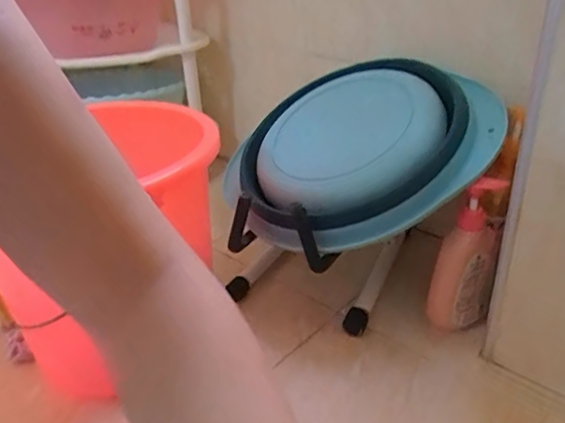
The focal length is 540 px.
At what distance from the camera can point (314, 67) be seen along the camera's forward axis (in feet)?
3.367

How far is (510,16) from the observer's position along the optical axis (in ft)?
2.328

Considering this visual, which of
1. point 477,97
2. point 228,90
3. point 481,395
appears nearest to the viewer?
point 481,395

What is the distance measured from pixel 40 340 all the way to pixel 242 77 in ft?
2.275

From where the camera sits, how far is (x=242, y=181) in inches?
31.54

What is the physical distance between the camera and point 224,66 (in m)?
1.164

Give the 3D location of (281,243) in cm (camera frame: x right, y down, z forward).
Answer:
(-0.1, 4.3, 71.6)

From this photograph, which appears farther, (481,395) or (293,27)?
(293,27)

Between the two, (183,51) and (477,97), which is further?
(183,51)

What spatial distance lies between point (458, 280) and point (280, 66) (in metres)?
0.588

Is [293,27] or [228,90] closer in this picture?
[293,27]

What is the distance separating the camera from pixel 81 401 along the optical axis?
0.651m

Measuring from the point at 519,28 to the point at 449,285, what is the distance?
35.4cm

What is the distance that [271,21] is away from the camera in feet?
3.448

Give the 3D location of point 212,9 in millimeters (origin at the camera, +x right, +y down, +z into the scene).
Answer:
(-147, -422, 1118)

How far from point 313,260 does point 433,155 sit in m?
0.214

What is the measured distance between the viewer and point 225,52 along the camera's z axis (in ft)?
3.757

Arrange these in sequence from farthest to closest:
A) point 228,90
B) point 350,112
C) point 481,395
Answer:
point 228,90, point 350,112, point 481,395

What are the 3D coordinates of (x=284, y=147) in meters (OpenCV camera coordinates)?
(0.003, -0.095, 0.796)

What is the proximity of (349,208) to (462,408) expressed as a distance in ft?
0.908

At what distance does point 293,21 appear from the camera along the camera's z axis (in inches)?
39.71

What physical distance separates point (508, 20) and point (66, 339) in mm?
710

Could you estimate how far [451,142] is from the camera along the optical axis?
692 mm
